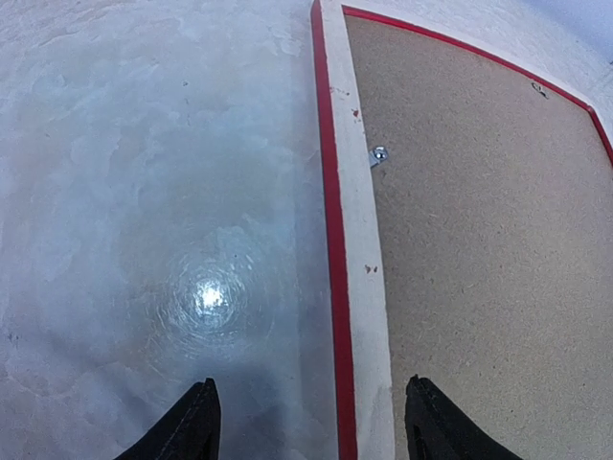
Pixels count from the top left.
Question: The spot at (521, 73) further away than the spot at (103, 245)?
1: Yes
2: No
Answer: 1

Question: What's the depth to the spot at (535, 239)?
1: 27.5cm
2: 43.8cm
3: 17.3cm
Answer: 3

Question: How far does the camera sit from the spot at (541, 107)?
1: 10.9cm
2: 23.0cm
Answer: 2

Question: Kindly provide the distance between the spot at (38, 310) and the spot at (335, 187).
1: 13.8cm
2: 1.8cm
3: 3.6cm
4: 7.0cm
Answer: 1

Question: The spot at (335, 187) farther than the spot at (101, 335) by?
1: 1.9cm
2: 3.3cm
Answer: 2

Question: What's the camera's distance to the spot at (38, 310)?
1: 5.2cm
2: 10.6cm
3: 1.2cm
4: 2.5cm
Answer: 2

